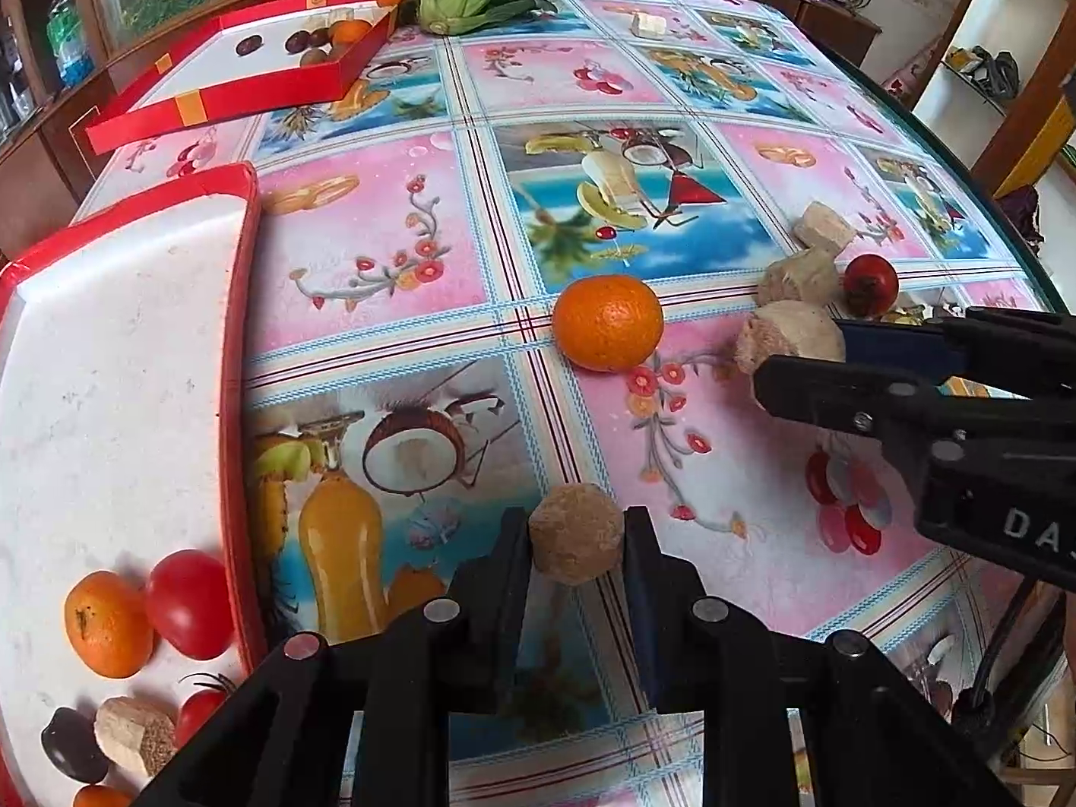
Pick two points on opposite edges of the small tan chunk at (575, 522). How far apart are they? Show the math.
Actual span: about 2.5 cm
Edges: (569, 483), (585, 582)
Span in the image = sqrt((585 - 569)^2 + (582 - 483)^2) = 100 px
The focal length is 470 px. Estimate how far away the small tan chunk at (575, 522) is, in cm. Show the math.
Distance = focal length * actual span / span in the image = 470 * 2.5 / 100 = 11.8 cm
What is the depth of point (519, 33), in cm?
30.9
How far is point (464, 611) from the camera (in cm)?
7.8
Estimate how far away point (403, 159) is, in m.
0.21
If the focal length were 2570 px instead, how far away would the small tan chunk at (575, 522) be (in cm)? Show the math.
Distance = focal length * actual span / span in the image = 2570 * 2.5 / 100 = 64.2 cm
